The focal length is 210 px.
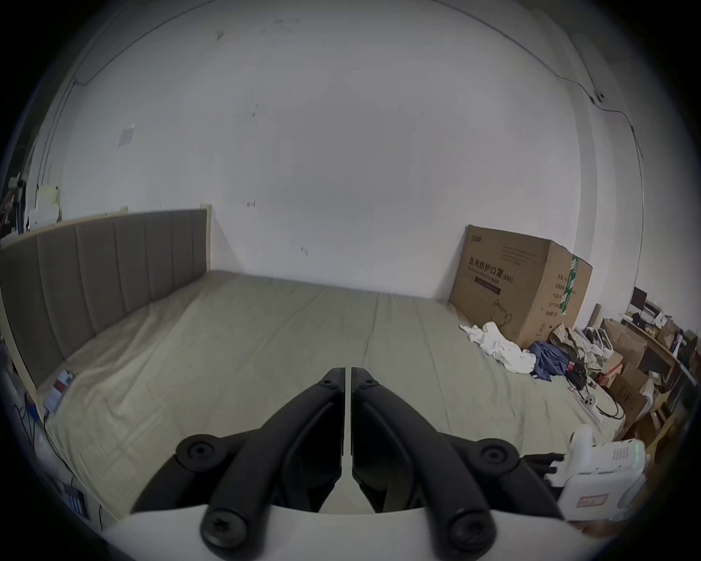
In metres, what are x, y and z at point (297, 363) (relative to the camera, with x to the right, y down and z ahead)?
(-0.138, 0.211, 0.498)

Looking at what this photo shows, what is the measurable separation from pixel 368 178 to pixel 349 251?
40.8cm

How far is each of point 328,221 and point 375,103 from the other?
0.737 metres

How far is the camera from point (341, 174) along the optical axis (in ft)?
3.249

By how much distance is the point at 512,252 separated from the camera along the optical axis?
73.8 centimetres

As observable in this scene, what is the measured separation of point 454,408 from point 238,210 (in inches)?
50.25

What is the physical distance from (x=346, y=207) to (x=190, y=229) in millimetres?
814

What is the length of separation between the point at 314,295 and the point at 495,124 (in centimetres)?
157.7

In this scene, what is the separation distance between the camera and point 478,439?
1.009 ft

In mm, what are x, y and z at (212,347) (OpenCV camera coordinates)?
(-374, 181, 466)

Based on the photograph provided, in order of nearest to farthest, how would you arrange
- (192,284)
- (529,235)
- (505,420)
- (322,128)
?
(505,420) < (529,235) < (192,284) < (322,128)

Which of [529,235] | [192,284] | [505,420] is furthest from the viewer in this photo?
[192,284]

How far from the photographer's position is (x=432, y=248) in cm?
113.8

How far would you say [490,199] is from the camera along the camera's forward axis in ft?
3.441

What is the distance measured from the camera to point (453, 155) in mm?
964

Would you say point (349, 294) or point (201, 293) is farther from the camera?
point (349, 294)

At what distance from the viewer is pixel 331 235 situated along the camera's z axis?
3.569ft

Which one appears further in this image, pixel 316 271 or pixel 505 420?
pixel 316 271

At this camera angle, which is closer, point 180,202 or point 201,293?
point 201,293

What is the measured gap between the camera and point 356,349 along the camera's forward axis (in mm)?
602

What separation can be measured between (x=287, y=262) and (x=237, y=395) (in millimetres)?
845

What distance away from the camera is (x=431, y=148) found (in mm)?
953

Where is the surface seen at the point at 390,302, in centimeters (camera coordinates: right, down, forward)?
(20.1, 10.9, 102.8)
